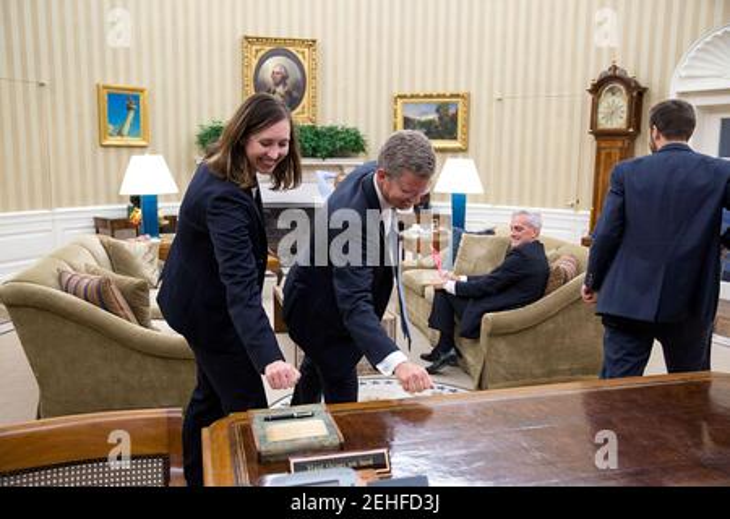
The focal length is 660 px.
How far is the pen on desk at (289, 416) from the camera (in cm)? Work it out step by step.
Endpoints: (263, 418), (314, 413)
Real span ≈ 12.9 cm
Apparent span = sqrt((314 - 263)^2 + (418 - 413)^2) = 51 px
Distance = focal length * real span / apparent span = 660 * 12.9 / 51 = 166.9 cm
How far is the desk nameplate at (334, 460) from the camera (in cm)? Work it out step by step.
Endpoints: (288, 461), (390, 461)
Real span ≈ 21.7 cm
Apparent span = 390 - 288 = 102 px
Distance = focal length * real span / apparent span = 660 * 21.7 / 102 = 140.4 cm
